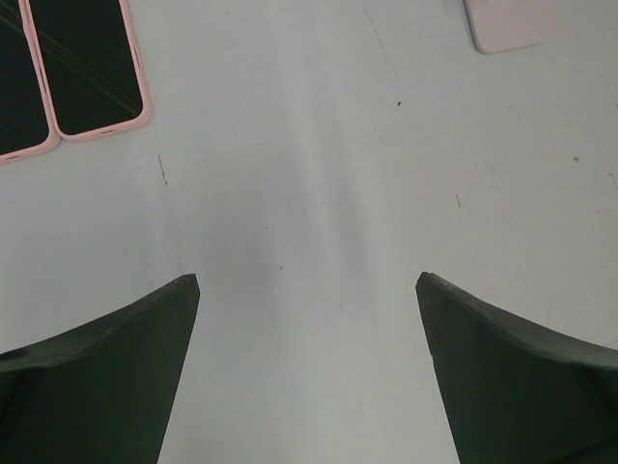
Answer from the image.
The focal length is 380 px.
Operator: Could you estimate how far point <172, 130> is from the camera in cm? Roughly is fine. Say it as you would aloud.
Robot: Thirty centimetres.
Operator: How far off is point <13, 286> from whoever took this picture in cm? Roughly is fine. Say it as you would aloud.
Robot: Twenty-nine centimetres.
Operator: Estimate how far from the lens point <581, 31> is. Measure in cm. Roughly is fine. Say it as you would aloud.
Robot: Thirty-one centimetres.
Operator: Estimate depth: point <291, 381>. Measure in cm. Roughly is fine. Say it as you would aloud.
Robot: Twenty-nine centimetres.
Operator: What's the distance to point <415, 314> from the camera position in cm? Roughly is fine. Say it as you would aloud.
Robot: Thirty centimetres.
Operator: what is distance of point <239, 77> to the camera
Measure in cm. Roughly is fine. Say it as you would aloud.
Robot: Thirty-one centimetres.
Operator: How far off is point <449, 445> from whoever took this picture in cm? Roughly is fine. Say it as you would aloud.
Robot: Twenty-nine centimetres.
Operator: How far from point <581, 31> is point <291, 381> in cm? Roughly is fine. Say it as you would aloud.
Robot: Thirty-seven centimetres.
